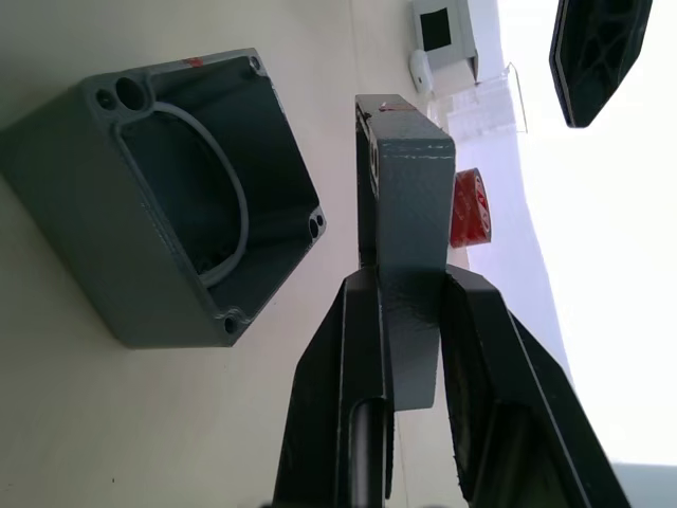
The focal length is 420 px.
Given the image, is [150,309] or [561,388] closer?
[561,388]

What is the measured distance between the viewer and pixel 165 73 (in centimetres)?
11.2

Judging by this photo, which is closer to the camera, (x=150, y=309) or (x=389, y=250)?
(x=389, y=250)

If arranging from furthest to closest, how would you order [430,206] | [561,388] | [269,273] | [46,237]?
[269,273], [46,237], [430,206], [561,388]

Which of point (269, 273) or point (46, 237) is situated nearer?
point (46, 237)

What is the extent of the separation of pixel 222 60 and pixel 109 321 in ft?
0.294

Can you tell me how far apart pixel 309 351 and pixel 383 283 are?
1.04 inches

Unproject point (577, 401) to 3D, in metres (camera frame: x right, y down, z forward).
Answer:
(0.036, 0.023, 0.061)

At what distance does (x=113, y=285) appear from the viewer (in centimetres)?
11.4

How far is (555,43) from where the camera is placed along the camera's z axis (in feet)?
0.528

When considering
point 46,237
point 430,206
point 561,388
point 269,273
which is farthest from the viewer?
point 269,273

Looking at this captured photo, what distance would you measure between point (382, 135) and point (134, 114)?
62mm

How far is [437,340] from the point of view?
0.096 metres

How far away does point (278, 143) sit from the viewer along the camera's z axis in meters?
0.166

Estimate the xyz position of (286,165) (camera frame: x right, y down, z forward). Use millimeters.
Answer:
(-22, -36, 169)

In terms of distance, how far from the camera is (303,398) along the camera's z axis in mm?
63

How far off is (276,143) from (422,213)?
0.099 m

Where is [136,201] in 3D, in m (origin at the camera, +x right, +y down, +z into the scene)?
(-0.048, -0.012, 0.097)

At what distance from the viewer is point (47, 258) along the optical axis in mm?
111

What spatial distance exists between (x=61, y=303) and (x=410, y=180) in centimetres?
10.1

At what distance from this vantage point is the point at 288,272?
147 mm

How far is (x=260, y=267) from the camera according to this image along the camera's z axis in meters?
0.153

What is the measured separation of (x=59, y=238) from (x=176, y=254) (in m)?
0.037
